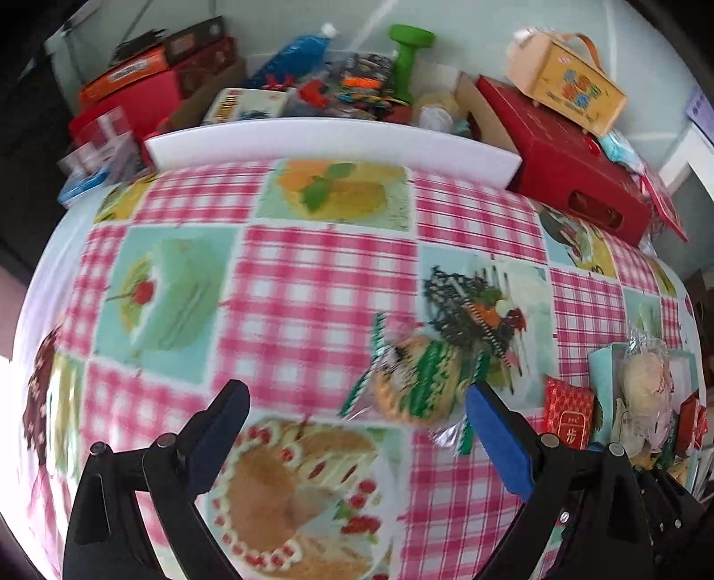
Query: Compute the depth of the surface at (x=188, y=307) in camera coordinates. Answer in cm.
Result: Approximately 16.1 centimeters
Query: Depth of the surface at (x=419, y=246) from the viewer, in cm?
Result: Approximately 18.8 centimeters
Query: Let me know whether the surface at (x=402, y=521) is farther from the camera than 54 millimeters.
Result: Yes
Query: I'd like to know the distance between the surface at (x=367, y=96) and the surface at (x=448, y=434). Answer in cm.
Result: Approximately 39.9 centimeters
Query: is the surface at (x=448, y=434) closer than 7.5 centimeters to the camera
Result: No
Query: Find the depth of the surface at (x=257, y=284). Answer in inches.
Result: Approximately 6.7 inches
